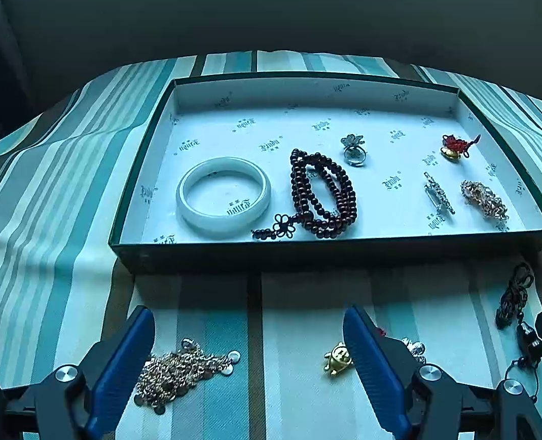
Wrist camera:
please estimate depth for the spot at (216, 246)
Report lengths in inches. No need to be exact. 6 in.
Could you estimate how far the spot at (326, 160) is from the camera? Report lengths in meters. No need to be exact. 0.23 m.
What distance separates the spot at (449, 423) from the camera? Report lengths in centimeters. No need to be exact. 5 cm.
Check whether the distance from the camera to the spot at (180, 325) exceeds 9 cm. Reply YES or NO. YES.
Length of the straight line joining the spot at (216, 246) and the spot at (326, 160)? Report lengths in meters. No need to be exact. 0.11 m.
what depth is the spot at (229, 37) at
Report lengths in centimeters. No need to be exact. 63 cm.
